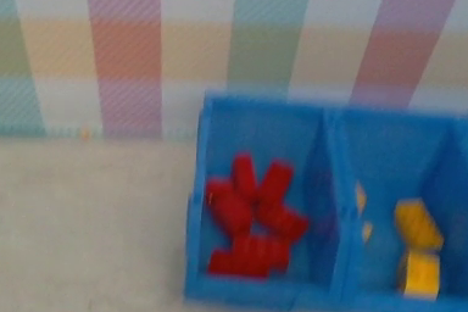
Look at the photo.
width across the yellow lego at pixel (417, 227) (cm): 4.2
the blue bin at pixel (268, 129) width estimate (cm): 15.4
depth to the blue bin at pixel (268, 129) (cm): 59.3
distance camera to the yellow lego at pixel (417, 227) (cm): 56.4
